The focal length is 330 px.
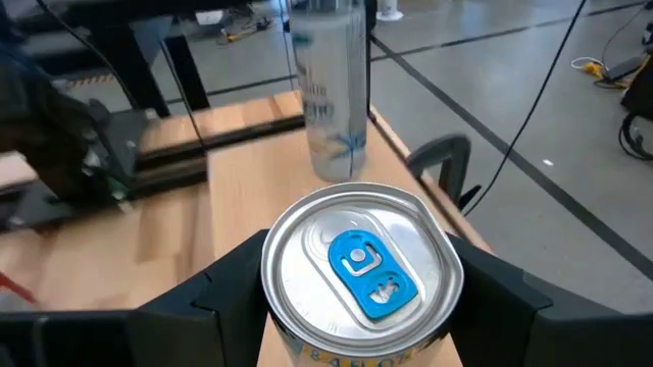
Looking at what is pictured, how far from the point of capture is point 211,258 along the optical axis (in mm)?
332

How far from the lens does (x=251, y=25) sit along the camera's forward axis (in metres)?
3.585

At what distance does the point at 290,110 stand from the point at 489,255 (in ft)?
1.542

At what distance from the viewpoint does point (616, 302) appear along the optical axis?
1.080 metres

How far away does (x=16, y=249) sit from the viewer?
1.200ft

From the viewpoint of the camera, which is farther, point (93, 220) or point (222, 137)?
point (222, 137)

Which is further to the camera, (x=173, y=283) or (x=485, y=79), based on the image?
(x=485, y=79)

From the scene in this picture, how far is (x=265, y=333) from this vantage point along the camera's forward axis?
22.7 cm

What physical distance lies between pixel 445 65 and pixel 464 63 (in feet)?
0.478

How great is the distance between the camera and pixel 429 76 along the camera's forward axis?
2346 millimetres

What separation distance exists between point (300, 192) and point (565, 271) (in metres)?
1.259

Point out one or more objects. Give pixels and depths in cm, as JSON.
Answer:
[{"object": "can", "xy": [359, 270], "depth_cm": 8.3}]

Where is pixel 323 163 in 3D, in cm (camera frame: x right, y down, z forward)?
(-0.2, -2.1, 31.6)

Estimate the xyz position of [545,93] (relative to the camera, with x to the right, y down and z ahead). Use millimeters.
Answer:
(1361, -575, 2036)

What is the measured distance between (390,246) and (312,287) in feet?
0.077

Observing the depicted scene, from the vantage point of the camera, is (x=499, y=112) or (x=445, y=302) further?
(x=499, y=112)

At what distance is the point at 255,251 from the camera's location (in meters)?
0.088

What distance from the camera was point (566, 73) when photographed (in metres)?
2.186
